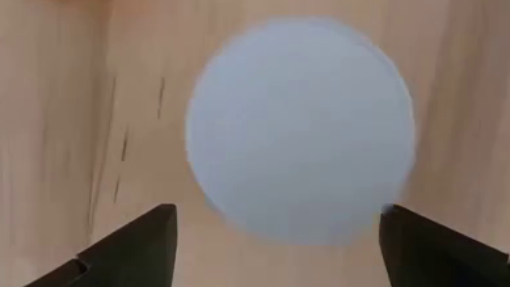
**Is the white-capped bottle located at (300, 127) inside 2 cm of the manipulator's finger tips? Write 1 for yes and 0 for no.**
0

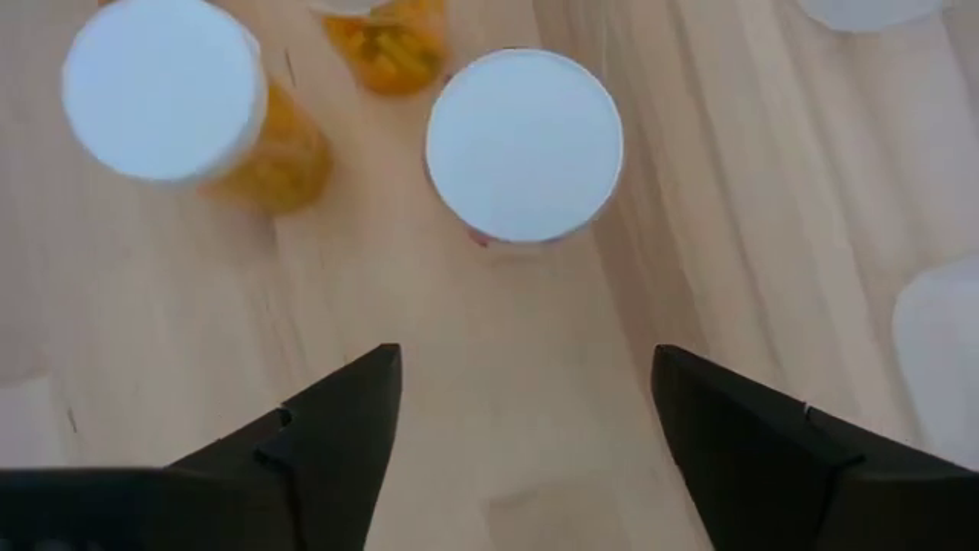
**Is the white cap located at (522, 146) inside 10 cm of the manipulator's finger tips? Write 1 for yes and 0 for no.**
1

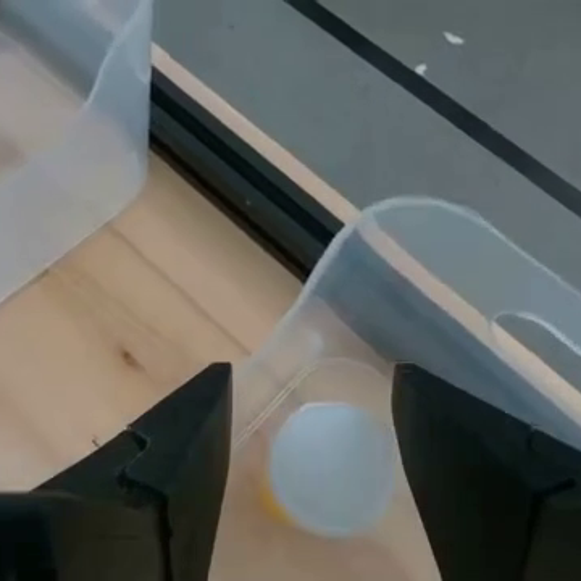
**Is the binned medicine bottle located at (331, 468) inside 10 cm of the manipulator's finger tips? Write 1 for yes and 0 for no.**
1

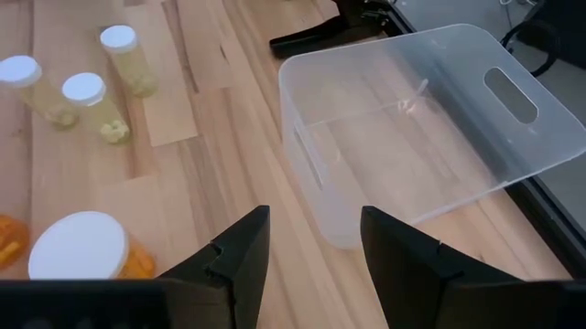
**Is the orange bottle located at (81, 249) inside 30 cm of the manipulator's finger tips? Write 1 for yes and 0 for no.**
1

